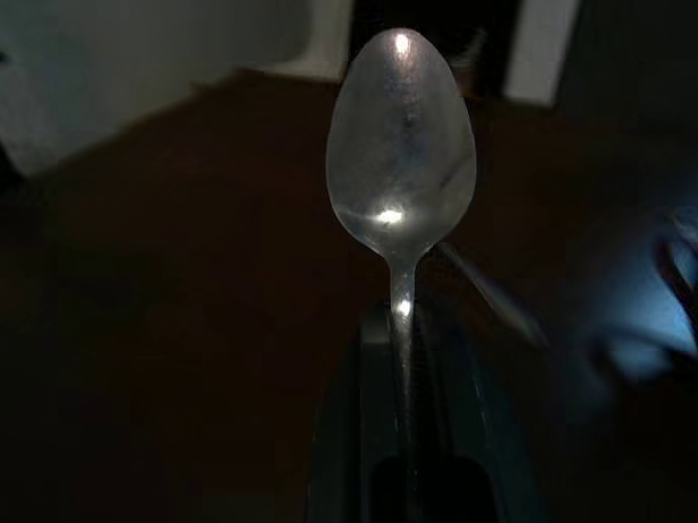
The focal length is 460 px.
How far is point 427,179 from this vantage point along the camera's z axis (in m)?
0.12

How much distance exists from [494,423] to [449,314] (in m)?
0.03

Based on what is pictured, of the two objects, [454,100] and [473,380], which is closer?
[473,380]

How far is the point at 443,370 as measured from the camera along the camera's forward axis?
7.9cm

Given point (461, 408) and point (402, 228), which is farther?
point (402, 228)

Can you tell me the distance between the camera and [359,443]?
6.9cm

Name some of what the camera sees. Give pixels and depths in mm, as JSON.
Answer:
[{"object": "spoon", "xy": [401, 147], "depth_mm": 114}]

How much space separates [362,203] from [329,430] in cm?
6.3

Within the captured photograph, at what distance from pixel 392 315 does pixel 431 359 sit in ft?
0.07

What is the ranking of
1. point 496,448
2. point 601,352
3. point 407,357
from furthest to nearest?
point 601,352 → point 407,357 → point 496,448

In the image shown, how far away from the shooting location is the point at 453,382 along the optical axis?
0.08 meters

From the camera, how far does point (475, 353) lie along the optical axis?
87 mm

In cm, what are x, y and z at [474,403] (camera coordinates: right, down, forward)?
(2.0, 2.2, 7.3)

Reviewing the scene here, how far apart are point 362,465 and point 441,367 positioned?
2.3 centimetres

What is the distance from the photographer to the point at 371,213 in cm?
11.9

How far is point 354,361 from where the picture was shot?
0.09m

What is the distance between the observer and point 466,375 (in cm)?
7.8

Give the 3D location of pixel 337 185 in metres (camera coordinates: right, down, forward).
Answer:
(-0.003, -0.021, 0.125)
